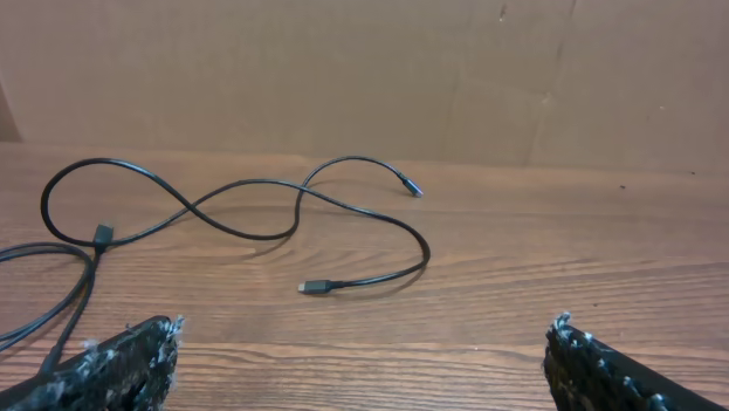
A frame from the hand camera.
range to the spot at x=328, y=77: 55.8 centimetres
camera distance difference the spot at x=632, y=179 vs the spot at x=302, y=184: 9.8 centimetres
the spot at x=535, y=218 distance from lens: 48.7 centimetres
